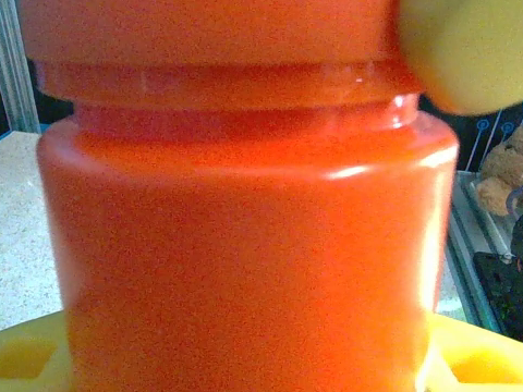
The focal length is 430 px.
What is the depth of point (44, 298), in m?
0.435
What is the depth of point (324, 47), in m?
0.042
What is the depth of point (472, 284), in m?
0.481
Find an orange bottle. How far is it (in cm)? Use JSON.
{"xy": [246, 173], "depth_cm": 4.3}
